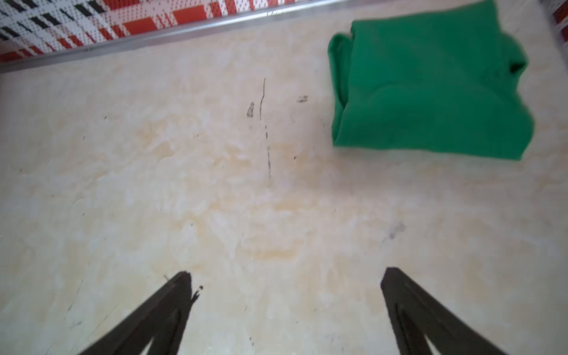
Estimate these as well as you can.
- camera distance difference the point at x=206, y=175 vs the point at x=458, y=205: 6 cm
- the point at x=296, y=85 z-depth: 29 cm
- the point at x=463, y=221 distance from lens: 21 cm
